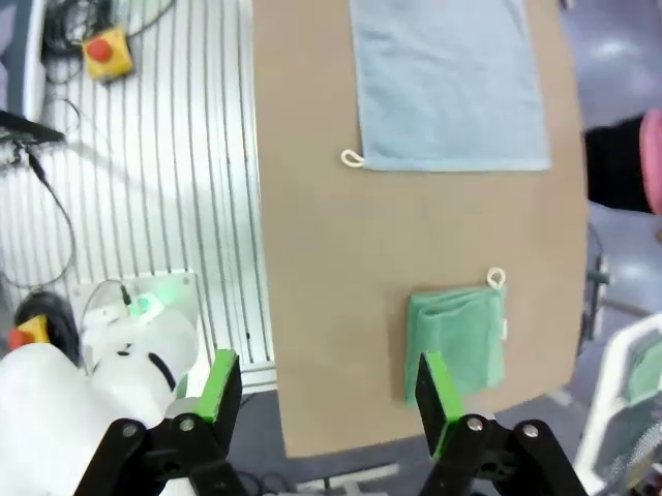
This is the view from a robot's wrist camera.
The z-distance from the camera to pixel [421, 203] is twenty-one inches.
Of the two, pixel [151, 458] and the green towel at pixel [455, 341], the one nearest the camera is pixel [151, 458].
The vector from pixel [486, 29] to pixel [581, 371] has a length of eighty-two inches.
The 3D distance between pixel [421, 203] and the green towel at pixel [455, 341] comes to nine inches.
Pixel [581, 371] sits seventy-one inches from the camera.
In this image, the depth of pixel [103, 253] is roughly twenty-two inches.
